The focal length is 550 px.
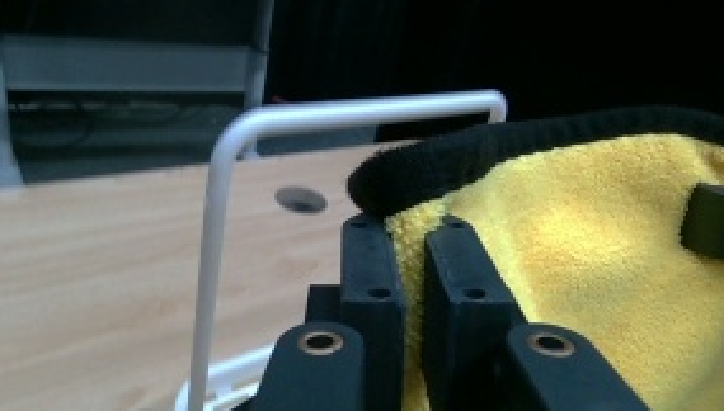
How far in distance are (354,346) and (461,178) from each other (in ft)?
0.176

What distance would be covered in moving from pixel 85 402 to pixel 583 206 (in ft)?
0.885

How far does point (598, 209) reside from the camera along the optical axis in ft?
0.519

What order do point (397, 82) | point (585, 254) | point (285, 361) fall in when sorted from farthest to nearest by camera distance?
1. point (397, 82)
2. point (585, 254)
3. point (285, 361)

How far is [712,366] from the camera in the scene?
0.598ft

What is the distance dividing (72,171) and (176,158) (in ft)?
1.069

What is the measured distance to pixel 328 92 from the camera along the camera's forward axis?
2523 mm

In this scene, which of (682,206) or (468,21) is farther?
(468,21)

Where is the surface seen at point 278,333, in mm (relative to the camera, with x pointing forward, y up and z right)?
(365, -86, -56)

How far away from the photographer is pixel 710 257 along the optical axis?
17.6 centimetres

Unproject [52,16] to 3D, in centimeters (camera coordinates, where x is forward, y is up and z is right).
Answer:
(163.3, 56.4, -92.5)

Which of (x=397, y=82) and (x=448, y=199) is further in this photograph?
(x=397, y=82)

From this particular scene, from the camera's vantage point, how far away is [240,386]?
0.998ft

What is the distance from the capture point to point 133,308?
0.354 m

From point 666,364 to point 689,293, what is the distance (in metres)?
0.024

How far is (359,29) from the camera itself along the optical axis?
2.397 m

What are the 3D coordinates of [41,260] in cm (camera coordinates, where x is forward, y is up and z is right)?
(37.2, -3.8, -22.1)

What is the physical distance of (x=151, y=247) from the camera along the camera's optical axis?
41.2 centimetres

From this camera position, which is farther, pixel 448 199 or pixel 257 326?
pixel 257 326

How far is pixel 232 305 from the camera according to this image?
0.379m

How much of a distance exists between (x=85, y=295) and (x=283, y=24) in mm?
2050

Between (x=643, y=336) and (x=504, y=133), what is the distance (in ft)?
0.284

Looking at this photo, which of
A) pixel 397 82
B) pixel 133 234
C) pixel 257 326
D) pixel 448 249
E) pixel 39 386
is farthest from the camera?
pixel 397 82
